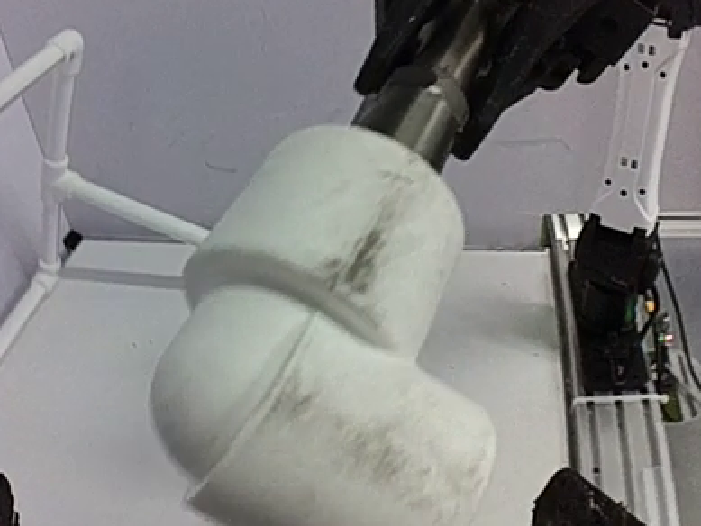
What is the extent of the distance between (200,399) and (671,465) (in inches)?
22.82

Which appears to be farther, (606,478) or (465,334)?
(465,334)

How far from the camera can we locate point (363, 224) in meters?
0.08

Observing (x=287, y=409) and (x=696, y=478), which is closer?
(x=287, y=409)

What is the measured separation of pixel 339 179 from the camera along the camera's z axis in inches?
3.40

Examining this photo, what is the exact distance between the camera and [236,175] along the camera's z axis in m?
0.84

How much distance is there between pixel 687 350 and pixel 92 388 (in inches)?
26.91

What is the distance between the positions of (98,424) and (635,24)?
0.65 meters

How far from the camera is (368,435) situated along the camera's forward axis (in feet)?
0.23

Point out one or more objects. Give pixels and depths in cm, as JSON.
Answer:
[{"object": "fitting", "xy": [323, 353], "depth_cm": 7.4}]

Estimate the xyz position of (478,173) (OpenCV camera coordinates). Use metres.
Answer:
(0.167, -0.113, 0.779)

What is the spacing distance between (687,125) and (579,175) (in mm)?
161

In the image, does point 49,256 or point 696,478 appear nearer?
point 696,478

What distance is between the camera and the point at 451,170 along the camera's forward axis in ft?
2.56

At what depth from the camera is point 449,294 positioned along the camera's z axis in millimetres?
751

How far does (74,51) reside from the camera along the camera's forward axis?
0.58 m

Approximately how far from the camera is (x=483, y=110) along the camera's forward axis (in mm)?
135

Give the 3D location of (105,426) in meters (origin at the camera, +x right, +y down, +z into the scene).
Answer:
(-0.267, 0.187, 0.630)
